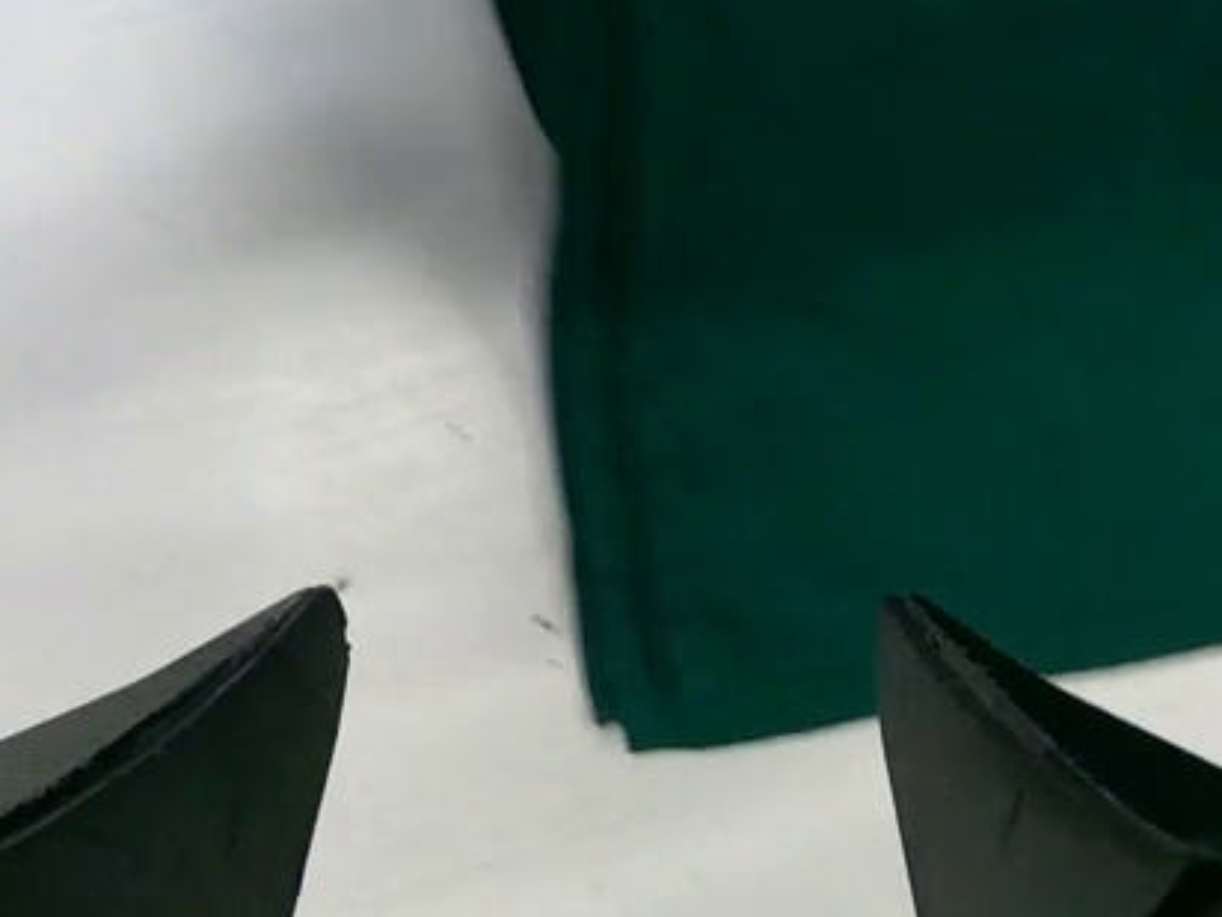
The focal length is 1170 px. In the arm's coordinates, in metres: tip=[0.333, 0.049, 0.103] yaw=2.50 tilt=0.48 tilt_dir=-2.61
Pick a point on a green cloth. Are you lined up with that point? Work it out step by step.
Green cloth: at (1084, 155)
Going straight down, the gripper lands at: (542, 370)
Gap right in the image ≈ 0.109 m
Gap up in the image ≈ 0.039 m
Image right, in the arm's axes = (cos(yaw), sin(yaw)) = (cos(2.50), sin(2.50)) = (-0.801, 0.598)
Image up, in the arm's axes = (-sin(yaw), cos(yaw)) = (-0.598, -0.801)
Move = gap right · image right + gap up · image up = 0.109 · (-0.801, 0.598) + 0.039 · (-0.598, -0.801) = (-0.111, 0.034) m
Target = tip + move = (0.333, 0.049) + (-0.111, 0.034) = (0.222, 0.083) m
Length of the move = √((-0.111)² + 0.034²) = 0.116 m
Lined up (within 0.02 m)? 0.116 ≥ 0.02, so no
